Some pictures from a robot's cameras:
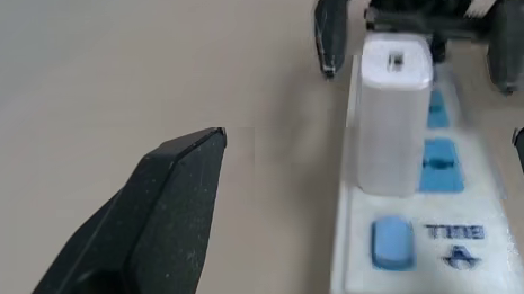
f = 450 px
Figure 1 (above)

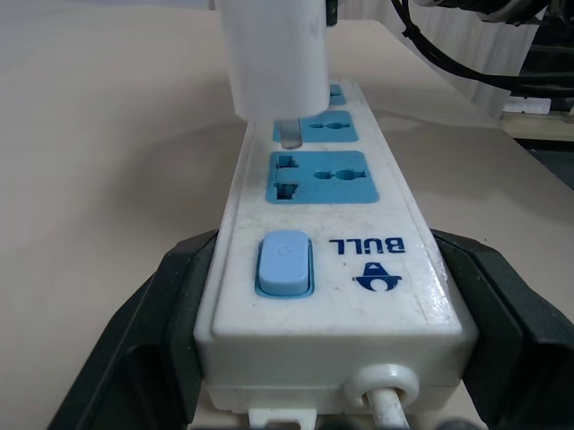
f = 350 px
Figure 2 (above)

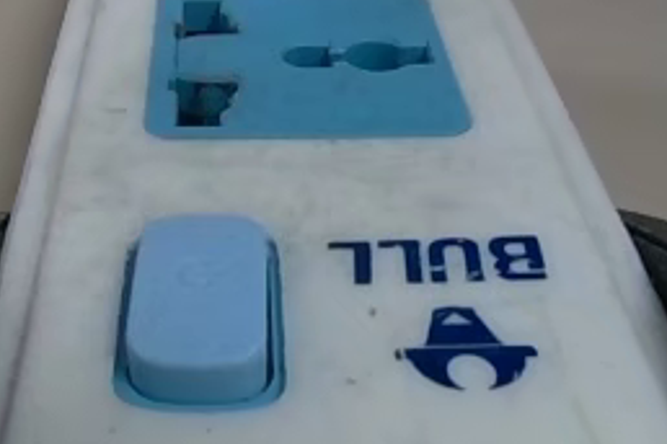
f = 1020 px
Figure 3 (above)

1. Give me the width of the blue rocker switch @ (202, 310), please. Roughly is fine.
I'd say 12mm.
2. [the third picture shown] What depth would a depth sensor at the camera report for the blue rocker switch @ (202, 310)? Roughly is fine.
Its depth is about 77mm.
